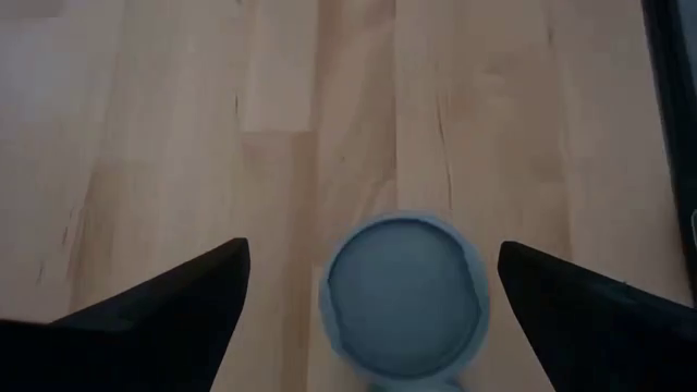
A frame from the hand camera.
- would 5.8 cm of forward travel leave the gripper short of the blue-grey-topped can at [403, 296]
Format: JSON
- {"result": false}
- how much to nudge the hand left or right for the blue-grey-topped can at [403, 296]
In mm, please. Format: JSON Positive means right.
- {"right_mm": 11}
